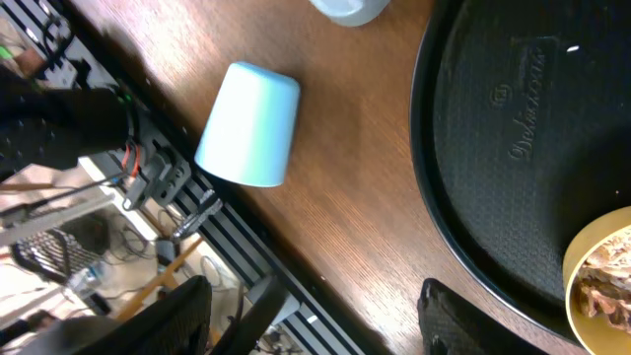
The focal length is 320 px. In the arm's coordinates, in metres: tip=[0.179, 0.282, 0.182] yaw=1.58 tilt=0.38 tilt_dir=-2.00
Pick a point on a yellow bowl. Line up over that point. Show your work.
Yellow bowl: at (603, 339)
Where the gripper would land: (391, 160)
Gap right in the picture ~ 0.151 m
Gap up in the picture ~ -0.101 m
Picture right, in the arm's axes = (cos(yaw), sin(yaw)) = (cos(1.58), sin(1.58)) = (-0.009, 1.000)
Picture up, in the arm's axes = (-sin(yaw), cos(yaw)) = (-1.000, -0.009)
Move = gap right * picture right + gap up * picture up = 0.151 * (-0.009, 1.000) + (-0.101) * (-1.000, -0.009) = (0.100, 0.152) m
Goal = tip + move = (0.179, 0.282) + (0.100, 0.152) = (0.279, 0.434) m
Length of the move = sqrt(0.100**2 + 0.152**2) = 0.182 m
Lined up already (within 0.02 m)? 0.182 >= 0.02, so no
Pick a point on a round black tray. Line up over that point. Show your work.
Round black tray: at (520, 109)
Where the gripper would land: (391, 160)
Gap right in the picture ~ 0.087 m
Gap up in the picture ~ 0.045 m
Picture right, in the arm's axes = (cos(yaw), sin(yaw)) = (cos(1.58), sin(1.58)) = (-0.009, 1.000)
Picture up, in the arm's axes = (-sin(yaw), cos(yaw)) = (-1.000, -0.009)
Move = gap right * picture right + gap up * picture up = 0.087 * (-0.009, 1.000) + 0.045 * (-1.000, -0.009) = (-0.046, 0.087) m
Goal = tip + move = (0.179, 0.282) + (-0.046, 0.087) = (0.133, 0.369) m
Length of the move = sqrt((-0.046)**2 + 0.087**2) = 0.098 m
Lined up already (within 0.02 m)? 0.098 >= 0.02, so no
